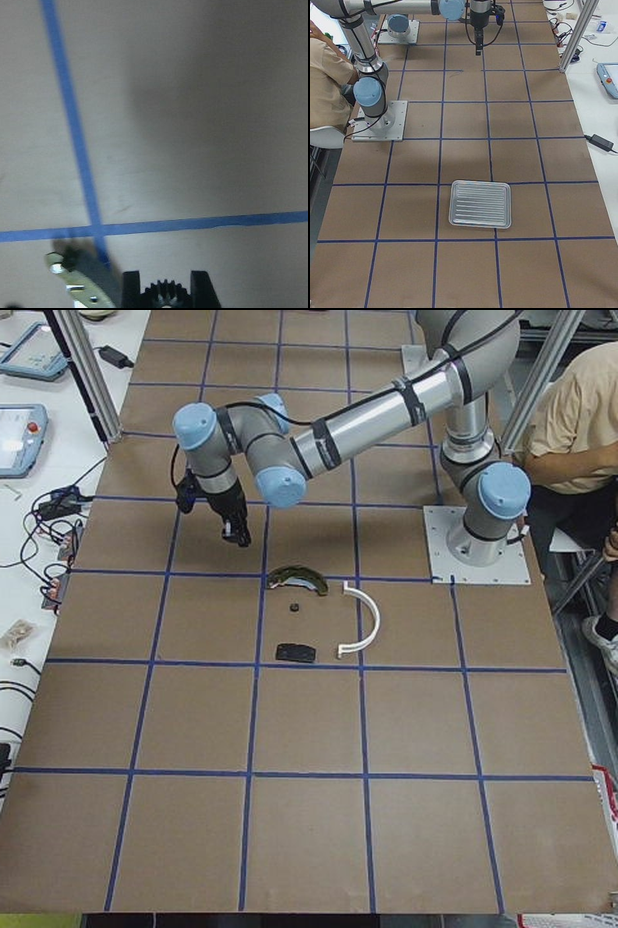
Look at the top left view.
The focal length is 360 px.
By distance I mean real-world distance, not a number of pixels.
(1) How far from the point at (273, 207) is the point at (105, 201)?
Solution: Around 135 mm, point to point.
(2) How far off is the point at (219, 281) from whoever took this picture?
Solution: Looks like 313 mm.
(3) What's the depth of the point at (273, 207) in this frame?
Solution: Around 292 mm.
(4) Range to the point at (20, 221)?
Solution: 296 mm or so.
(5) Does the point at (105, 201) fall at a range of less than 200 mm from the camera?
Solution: No.
